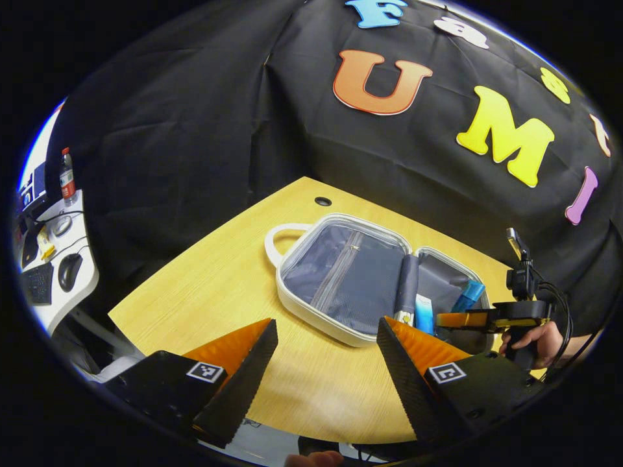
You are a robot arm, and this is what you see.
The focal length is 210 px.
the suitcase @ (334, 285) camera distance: 30.4 cm.
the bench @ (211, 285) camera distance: 29.8 cm.
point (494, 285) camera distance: 43.4 cm.
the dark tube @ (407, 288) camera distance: 30.1 cm.
